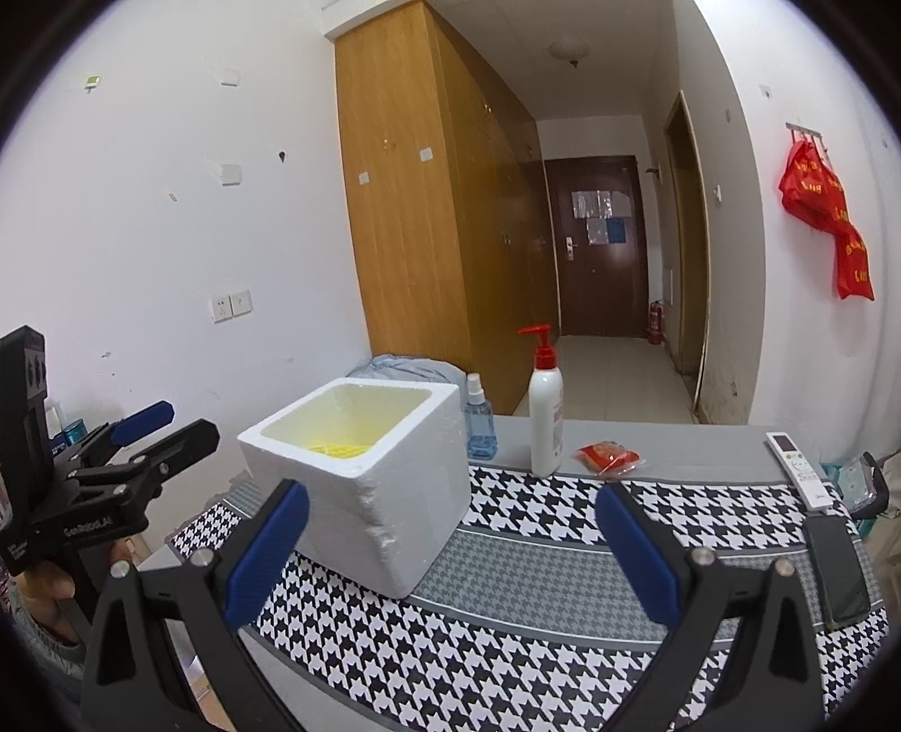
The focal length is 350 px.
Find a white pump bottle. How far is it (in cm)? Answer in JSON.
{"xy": [547, 417], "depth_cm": 41.5}
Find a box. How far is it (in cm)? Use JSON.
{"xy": [372, 479], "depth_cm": 24.1}
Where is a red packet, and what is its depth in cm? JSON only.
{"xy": [609, 458], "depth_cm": 42.5}
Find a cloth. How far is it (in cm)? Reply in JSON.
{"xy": [535, 620], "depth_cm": 24.9}
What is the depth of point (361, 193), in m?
1.507
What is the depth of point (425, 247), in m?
1.489
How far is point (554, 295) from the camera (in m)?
3.602
